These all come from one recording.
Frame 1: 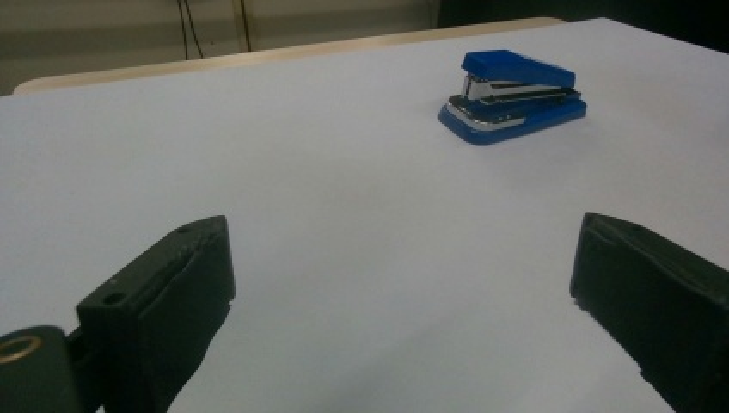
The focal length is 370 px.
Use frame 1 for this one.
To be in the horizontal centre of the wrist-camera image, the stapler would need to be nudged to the left.
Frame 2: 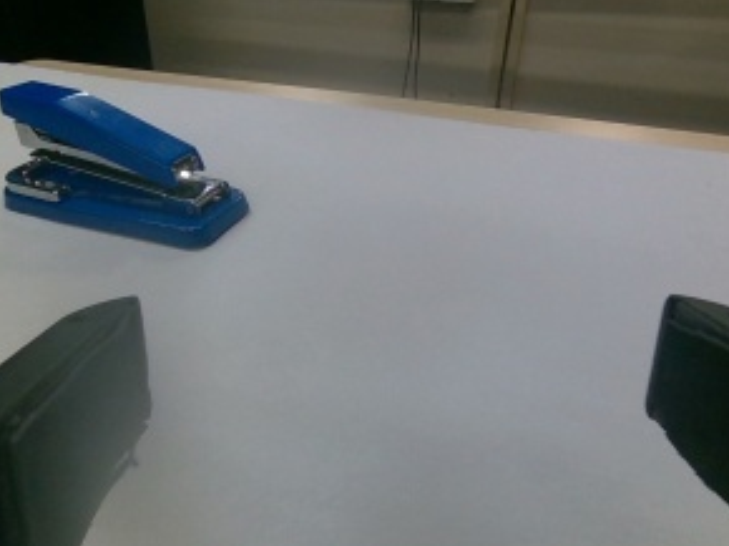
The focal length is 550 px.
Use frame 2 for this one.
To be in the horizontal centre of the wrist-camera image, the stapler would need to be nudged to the right.
